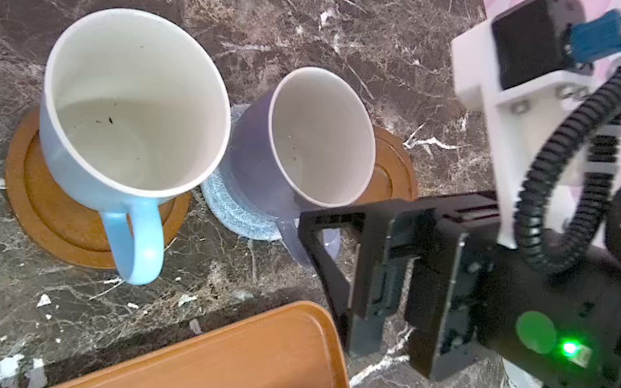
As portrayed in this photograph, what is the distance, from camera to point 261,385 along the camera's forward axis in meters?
0.328

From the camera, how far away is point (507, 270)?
17.7 cm

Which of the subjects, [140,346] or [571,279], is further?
[140,346]

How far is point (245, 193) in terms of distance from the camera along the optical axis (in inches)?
12.38

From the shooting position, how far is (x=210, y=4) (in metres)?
0.368

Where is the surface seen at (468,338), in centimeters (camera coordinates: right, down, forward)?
(6.8, 5.9, 18.8)

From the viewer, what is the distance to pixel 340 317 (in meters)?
0.197

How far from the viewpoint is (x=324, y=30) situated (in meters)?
0.436

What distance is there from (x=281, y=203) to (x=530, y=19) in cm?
17.3

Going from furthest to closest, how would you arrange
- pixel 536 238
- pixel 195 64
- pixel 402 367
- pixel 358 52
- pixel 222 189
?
pixel 358 52 → pixel 402 367 → pixel 222 189 → pixel 195 64 → pixel 536 238

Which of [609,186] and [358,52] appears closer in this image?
[609,186]

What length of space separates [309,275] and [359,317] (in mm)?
192

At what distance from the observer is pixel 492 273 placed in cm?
18.0

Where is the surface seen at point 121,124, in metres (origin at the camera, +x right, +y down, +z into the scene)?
(-0.124, -0.042, 0.296)

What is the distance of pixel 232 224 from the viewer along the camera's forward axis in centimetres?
33.7

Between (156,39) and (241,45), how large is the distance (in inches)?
6.19

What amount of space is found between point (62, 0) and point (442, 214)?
0.282 meters

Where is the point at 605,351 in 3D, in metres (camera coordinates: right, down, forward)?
(0.099, 0.050, 0.146)

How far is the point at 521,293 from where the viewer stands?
0.170 meters

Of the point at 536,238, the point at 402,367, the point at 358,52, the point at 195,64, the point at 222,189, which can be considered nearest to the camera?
the point at 536,238

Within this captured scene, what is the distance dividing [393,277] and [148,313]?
0.188 meters

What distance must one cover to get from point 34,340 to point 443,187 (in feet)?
1.328
